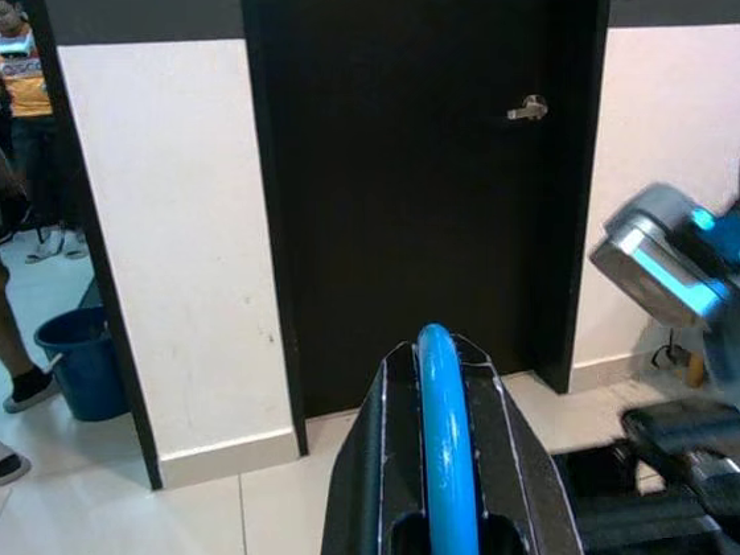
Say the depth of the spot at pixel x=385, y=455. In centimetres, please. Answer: 7.3cm
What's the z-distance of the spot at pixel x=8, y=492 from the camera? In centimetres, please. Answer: 124.6cm
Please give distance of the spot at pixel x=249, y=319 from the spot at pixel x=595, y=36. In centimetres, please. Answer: 95.8cm
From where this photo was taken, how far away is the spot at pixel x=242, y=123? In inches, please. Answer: 40.9in
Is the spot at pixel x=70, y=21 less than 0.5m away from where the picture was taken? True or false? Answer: false
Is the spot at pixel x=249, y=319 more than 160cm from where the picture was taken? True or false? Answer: false
